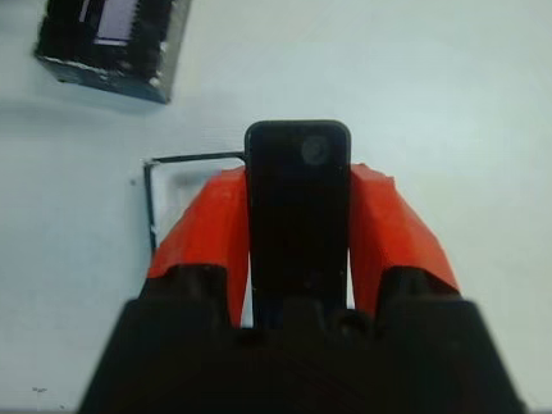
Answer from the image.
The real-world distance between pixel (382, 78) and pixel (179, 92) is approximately 11.1 centimeters.
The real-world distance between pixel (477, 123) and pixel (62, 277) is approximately 23.5 centimeters.
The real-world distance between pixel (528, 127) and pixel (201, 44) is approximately 19.3 centimeters.
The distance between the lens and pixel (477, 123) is 21.5 centimeters.
